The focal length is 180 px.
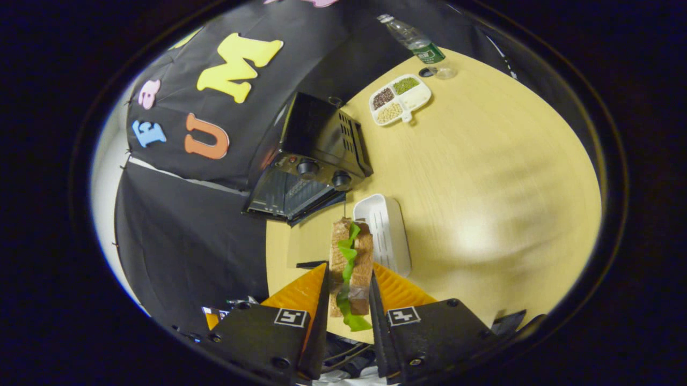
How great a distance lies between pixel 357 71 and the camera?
0.471 meters

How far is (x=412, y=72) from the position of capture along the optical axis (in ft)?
1.037

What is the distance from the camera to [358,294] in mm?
106

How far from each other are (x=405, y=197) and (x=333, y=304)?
22.9cm

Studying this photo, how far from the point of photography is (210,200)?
104.6cm

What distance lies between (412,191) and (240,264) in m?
1.287

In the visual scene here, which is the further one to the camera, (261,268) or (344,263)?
(261,268)

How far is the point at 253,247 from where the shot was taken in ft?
3.683

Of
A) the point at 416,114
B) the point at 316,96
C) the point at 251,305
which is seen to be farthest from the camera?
the point at 316,96

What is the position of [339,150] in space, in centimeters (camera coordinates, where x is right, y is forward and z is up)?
(-1.1, 31.0, 9.7)

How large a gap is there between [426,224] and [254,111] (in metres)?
0.733

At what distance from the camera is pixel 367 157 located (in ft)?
1.259

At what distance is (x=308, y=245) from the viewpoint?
1.690 ft

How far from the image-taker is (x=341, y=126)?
0.360 m

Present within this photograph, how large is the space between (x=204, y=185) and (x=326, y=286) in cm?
147.5

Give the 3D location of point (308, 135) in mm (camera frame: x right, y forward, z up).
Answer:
(-63, 274, 119)

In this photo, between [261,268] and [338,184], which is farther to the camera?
[261,268]

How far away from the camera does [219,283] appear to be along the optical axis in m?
0.835

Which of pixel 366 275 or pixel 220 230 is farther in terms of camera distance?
pixel 220 230

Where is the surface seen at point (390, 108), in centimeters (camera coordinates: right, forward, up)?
(10.4, 33.6, 22.7)

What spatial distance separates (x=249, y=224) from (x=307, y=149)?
1.201m

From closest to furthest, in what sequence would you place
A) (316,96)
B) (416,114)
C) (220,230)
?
(416,114), (316,96), (220,230)

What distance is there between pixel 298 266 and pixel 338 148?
35.2 cm
